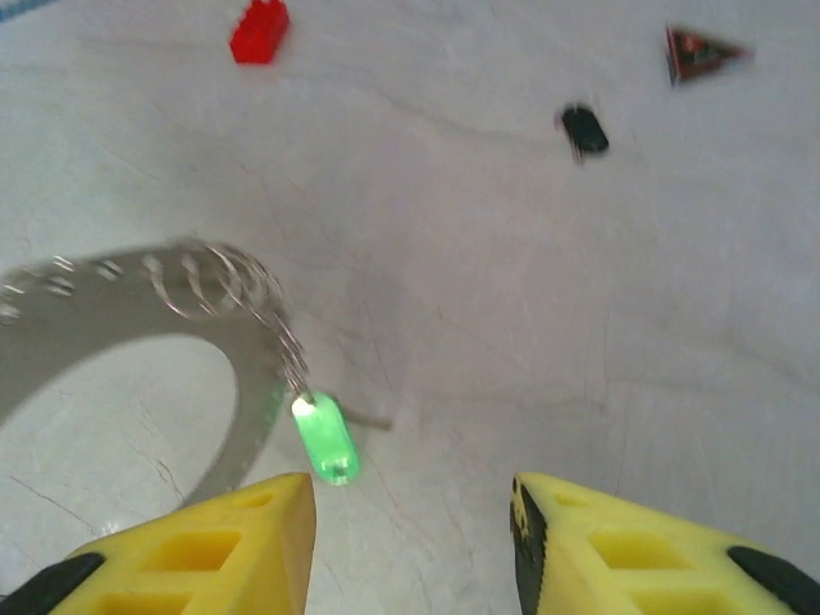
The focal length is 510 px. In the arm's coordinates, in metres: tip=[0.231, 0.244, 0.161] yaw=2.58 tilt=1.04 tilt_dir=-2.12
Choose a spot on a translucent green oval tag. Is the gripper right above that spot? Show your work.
Translucent green oval tag: pixel (327, 440)
Spot straight below the gripper: (424, 577)
Gap right in the image ≈ -0.042 m
Gap up in the image ≈ 0.053 m
Image right, in the arm's axes = (cos(yaw), sin(yaw)) = (cos(2.58), sin(2.58)) = (-0.846, 0.533)
Image up, in the arm's axes = (-sin(yaw), cos(yaw)) = (-0.533, -0.846)
Move = gap right * image right + gap up * image up = -0.042 * (-0.846, 0.533) + 0.053 * (-0.533, -0.846) = (0.007, -0.067) m
Goal = tip + move = (0.231, 0.244) + (0.007, -0.067) = (0.238, 0.177) m
Length of the move = sqrt(0.007^2 + (-0.067)^2) = 0.067 m
Lined up (within 0.02 m)? 0.067 >= 0.02, so no
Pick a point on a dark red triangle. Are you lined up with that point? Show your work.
Dark red triangle: pixel (701, 49)
Spot straight below the gripper: (424, 577)
Gap right in the image ≈ 0.221 m
Gap up in the image ≈ 0.349 m
Image right, in the arm's axes = (cos(yaw), sin(yaw)) = (cos(2.58), sin(2.58)) = (-0.846, 0.533)
Image up, in the arm's axes = (-sin(yaw), cos(yaw)) = (-0.533, -0.846)
Move = gap right * image right + gap up * image up = 0.221 * (-0.846, 0.533) + 0.349 * (-0.533, -0.846) = (-0.373, -0.177) m
Goal = tip + move = (0.231, 0.244) + (-0.373, -0.177) = (-0.142, 0.067) m
Length of the move = sqrt((-0.373)^2 + (-0.177)^2) = 0.413 m
Lined up (within 0.02 m)? 0.413 >= 0.02, so no
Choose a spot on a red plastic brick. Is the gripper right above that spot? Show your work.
Red plastic brick: pixel (258, 28)
Spot straight below the gripper: (424, 577)
Gap right in the image ≈ -0.125 m
Gap up in the image ≈ 0.398 m
Image right, in the arm's axes = (cos(yaw), sin(yaw)) = (cos(2.58), sin(2.58)) = (-0.846, 0.533)
Image up, in the arm's axes = (-sin(yaw), cos(yaw)) = (-0.533, -0.846)
Move = gap right * image right + gap up * image up = -0.125 * (-0.846, 0.533) + 0.398 * (-0.533, -0.846) = (-0.106, -0.403) m
Goal = tip + move = (0.231, 0.244) + (-0.106, -0.403) = (0.125, -0.159) m
Length of the move = sqrt((-0.106)^2 + (-0.403)^2) = 0.417 m
Lined up (within 0.02 m)? 0.417 >= 0.02, so no
